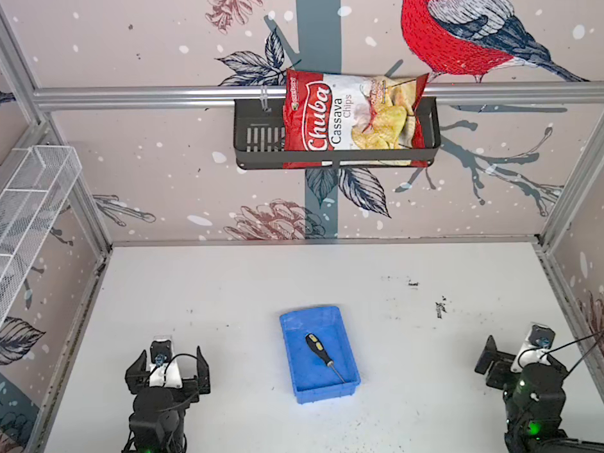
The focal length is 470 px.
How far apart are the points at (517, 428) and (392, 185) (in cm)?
65.7
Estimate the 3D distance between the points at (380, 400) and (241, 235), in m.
0.584
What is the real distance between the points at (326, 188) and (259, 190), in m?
0.168
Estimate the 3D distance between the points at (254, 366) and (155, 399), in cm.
33.2
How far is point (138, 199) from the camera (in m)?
1.179
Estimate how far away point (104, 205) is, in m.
1.183
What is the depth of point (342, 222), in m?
1.243
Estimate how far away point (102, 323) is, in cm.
109.2
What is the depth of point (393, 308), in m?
1.105
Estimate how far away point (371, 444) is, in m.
0.891
